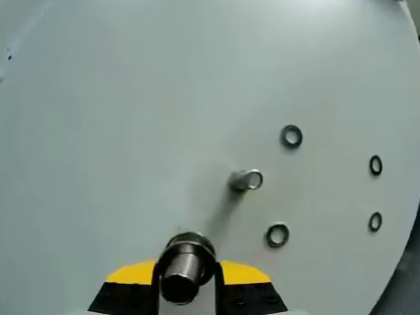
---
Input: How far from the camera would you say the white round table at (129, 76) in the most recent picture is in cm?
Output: approx. 17.8 cm
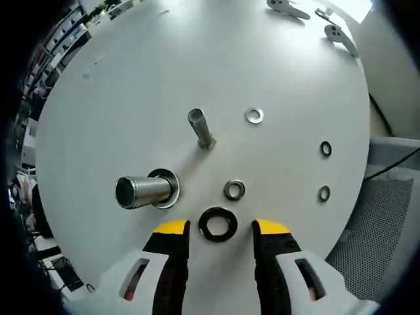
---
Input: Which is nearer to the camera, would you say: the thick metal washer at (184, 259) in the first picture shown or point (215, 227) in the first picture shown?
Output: the thick metal washer at (184, 259) in the first picture shown
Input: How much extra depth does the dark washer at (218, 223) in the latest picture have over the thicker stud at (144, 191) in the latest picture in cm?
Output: approx. 4.6 cm
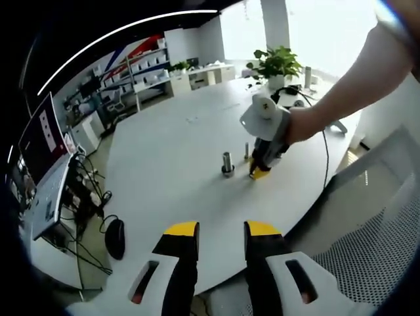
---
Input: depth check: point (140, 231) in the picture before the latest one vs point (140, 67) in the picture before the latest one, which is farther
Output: point (140, 67) in the picture before the latest one
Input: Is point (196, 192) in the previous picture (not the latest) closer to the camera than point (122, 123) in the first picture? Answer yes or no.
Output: yes
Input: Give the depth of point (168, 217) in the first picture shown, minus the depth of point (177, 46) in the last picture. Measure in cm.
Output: -353.6 cm
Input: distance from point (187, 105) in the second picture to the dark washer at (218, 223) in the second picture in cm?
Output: approx. 12.8 cm
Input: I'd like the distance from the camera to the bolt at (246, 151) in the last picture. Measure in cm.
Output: approx. 39.2 cm
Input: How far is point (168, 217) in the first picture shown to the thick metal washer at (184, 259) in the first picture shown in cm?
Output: approx. 6.3 cm
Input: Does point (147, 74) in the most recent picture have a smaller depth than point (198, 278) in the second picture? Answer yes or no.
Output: no
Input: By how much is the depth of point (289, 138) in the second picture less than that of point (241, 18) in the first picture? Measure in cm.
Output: 5.2 cm
